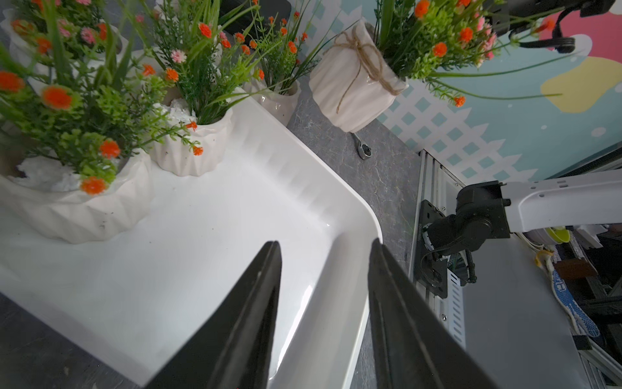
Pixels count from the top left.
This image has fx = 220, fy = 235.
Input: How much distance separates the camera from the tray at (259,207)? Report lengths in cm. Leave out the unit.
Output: 30.3
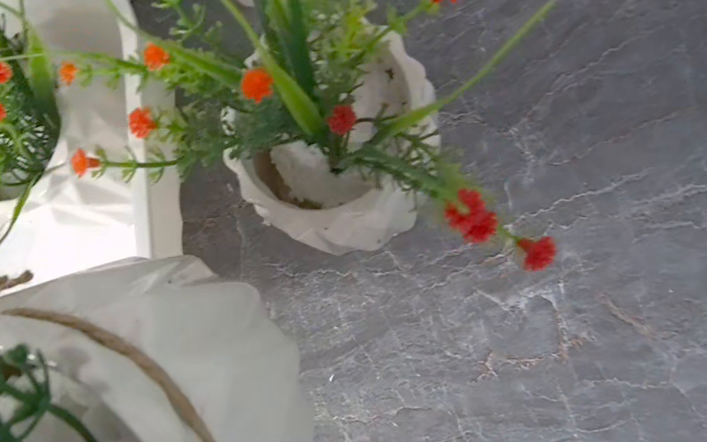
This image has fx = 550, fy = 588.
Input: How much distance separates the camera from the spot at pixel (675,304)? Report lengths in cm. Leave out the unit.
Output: 27.2
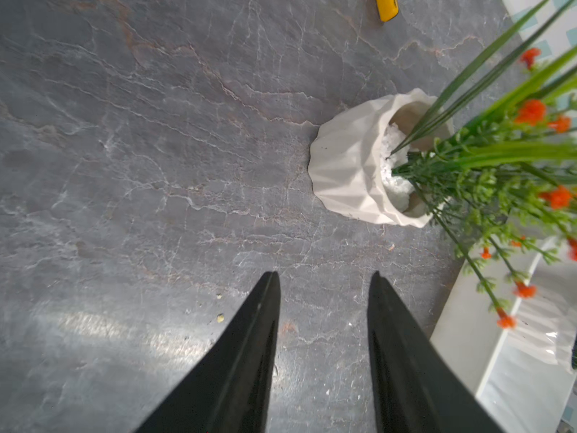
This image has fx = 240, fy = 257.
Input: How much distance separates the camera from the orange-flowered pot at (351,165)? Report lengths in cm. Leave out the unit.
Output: 18.7
